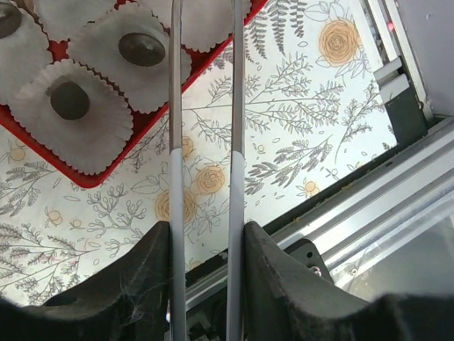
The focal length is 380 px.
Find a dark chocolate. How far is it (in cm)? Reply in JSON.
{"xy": [142, 48], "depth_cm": 29.7}
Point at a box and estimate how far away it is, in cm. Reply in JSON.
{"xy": [83, 177], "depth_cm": 27.7}
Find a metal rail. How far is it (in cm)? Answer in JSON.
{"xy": [395, 206], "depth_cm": 41.1}
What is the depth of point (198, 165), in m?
0.35
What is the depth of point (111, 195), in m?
0.34
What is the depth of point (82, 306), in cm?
6.9
